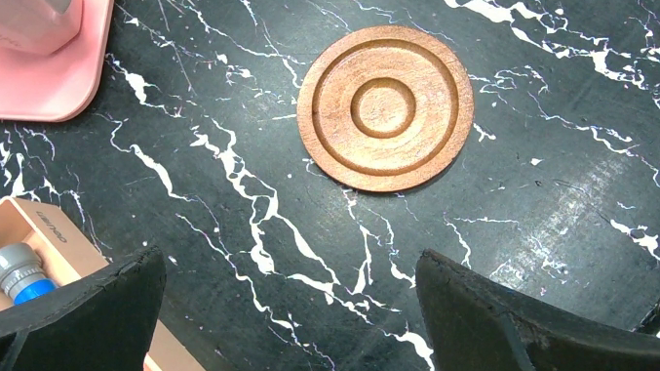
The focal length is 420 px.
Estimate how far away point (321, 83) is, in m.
0.28
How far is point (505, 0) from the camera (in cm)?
27.0
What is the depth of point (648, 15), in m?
0.25
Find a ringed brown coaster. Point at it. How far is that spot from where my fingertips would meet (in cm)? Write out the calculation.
Where the fingertips would meet: at (288, 254), depth ≈ 14.9 cm
Ringed brown coaster: at (384, 100), depth ≈ 27.0 cm
Forward = object depth - fingertip depth = 27.0 - 14.9 = 12.1 cm
Right of the fingertips ≈ 6.0 cm
Down from the fingertips ≈ -8.4 cm
Straight-line distance = sqrt(forward^2 + right^2 + down^2) = sqrt(12.1^2 + 6.0^2 + (-8.4)^2) = 15.9 cm
